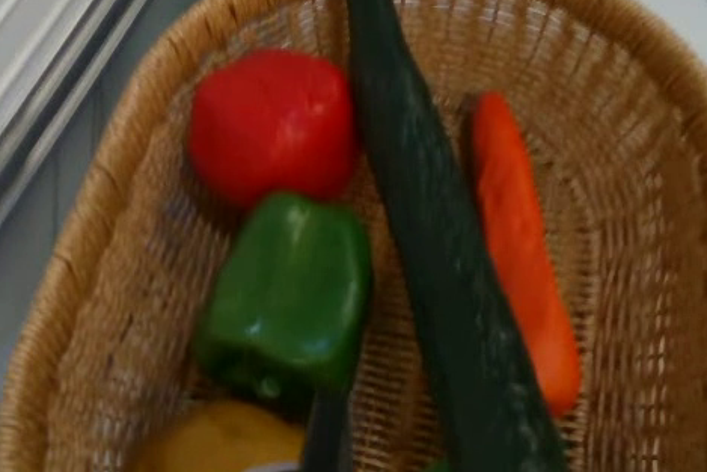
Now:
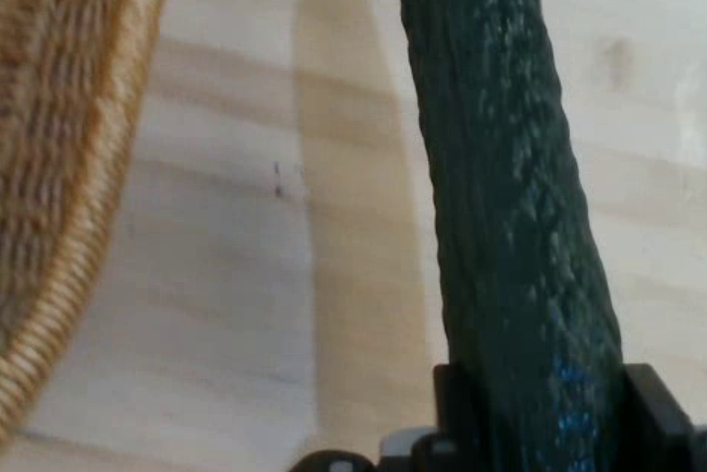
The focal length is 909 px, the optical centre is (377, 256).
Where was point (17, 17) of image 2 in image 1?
[578, 279]
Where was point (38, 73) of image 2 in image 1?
[601, 321]
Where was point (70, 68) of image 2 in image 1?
[627, 318]
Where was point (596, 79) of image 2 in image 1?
out of view
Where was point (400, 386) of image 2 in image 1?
out of view
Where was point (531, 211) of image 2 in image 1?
out of view
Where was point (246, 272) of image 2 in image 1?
out of view
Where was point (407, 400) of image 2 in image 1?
out of view
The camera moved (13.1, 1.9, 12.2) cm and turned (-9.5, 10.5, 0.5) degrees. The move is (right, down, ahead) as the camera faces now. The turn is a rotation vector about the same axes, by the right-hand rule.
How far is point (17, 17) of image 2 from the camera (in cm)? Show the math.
Match in image 1: (578, 279)
Lens distortion: small
Without the rotation = (578, 279) rotated by (9.5, -10.5, -0.5) degrees = (409, 127)
Disparity in x = 409 - 17 = 392 px
Pixels from centre = 409 - 377 = 32 px
Depth = (focal length * move right - pixels from centre * move ahead) / disparity = (909 * 13.1 - 32 * 12.2) / 392 = (11907.9 - 390.4) / 392 = 11517.5 / 392 = 29.4 cm
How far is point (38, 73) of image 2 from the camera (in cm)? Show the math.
Match in image 1: (601, 321)
Lens distortion: small
Without the rotation = (601, 321) rotated by (9.5, -10.5, -0.5) degrees = (430, 169)
Disparity in x = 430 - 38 = 392 px
Pixels from centre = 430 - 377 = 53 px
Depth = (focal length * move right - pixels from centre * move ahead) / disparity = (909 * 13.1 - 53 * 12.2) / 392 = (11907.9 - 646.6) / 392 = 11261.3 / 392 = 28.7 cm
